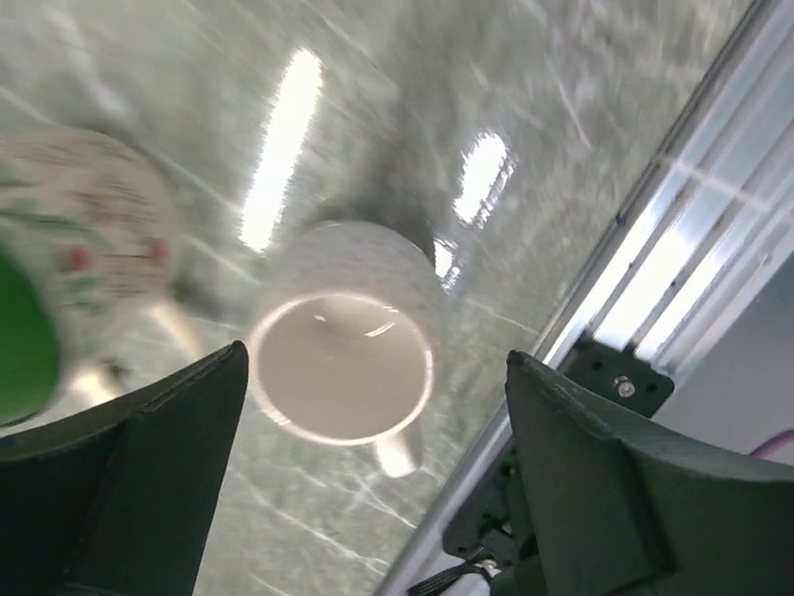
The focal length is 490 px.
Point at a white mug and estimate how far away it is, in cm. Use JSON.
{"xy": [345, 338], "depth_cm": 29.5}
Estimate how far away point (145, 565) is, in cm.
9.0
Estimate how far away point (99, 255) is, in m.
0.188
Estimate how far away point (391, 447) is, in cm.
23.2
